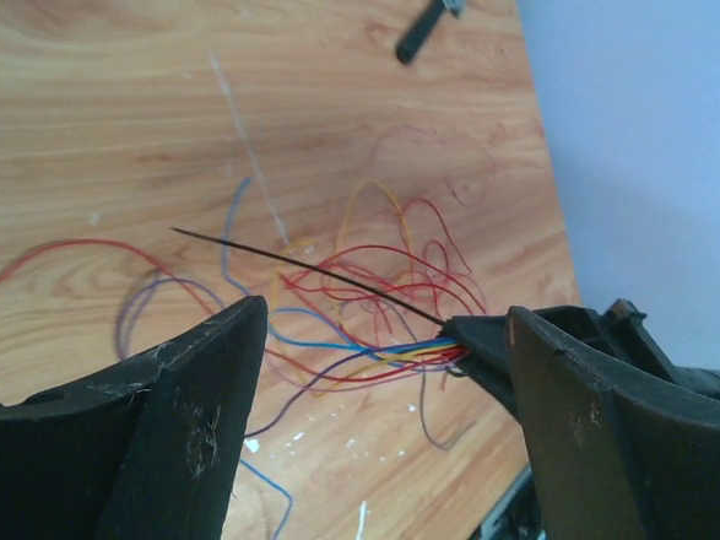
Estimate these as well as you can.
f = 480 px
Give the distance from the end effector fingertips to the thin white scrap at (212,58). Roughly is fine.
303 mm
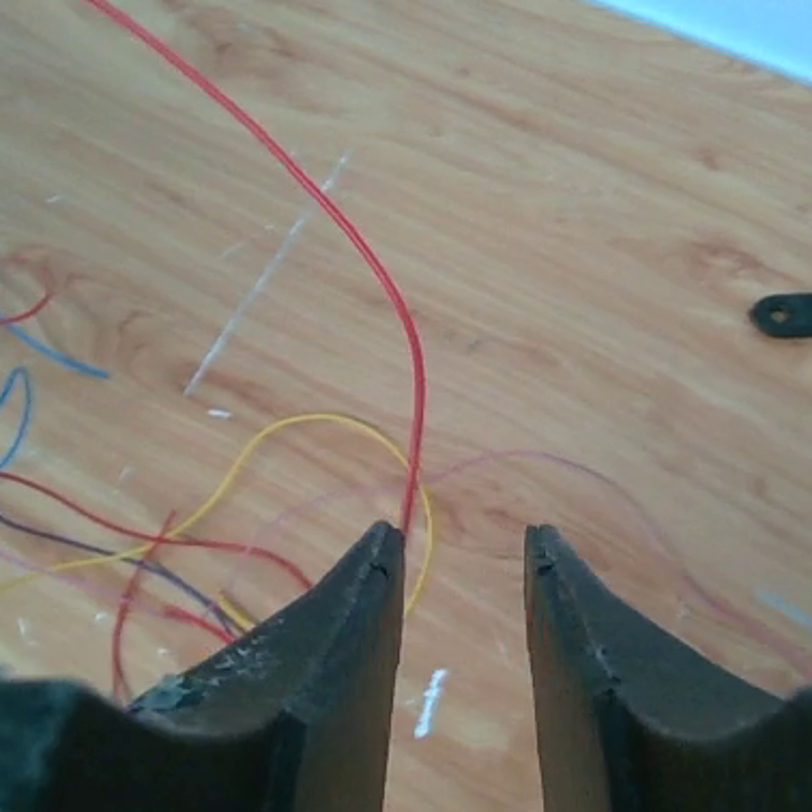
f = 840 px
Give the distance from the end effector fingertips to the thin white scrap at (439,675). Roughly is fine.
183 mm
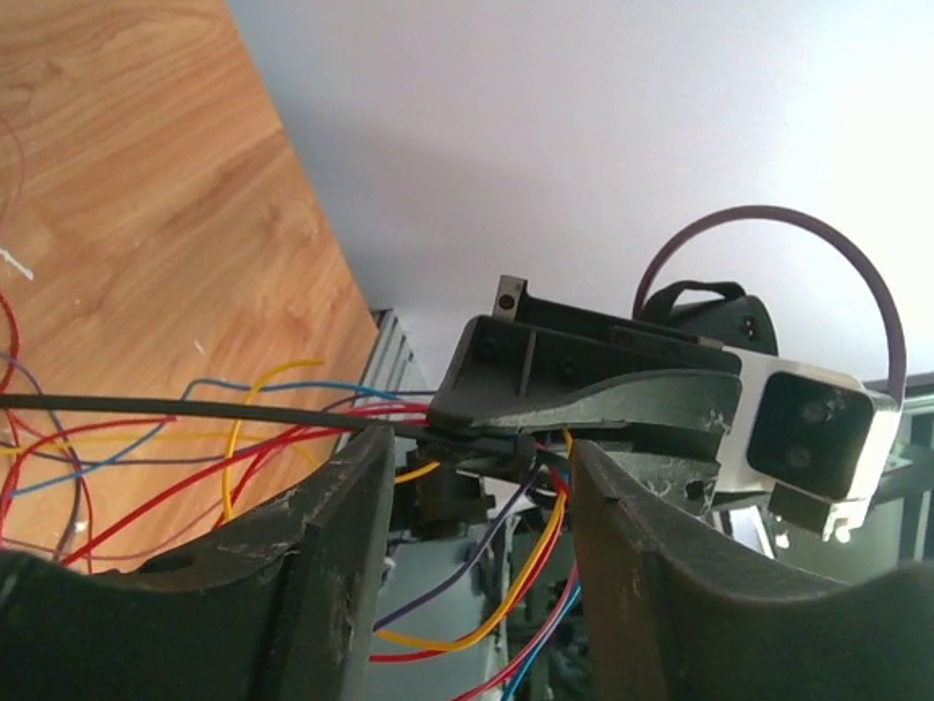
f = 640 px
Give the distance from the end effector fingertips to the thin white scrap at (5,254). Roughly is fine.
313 mm
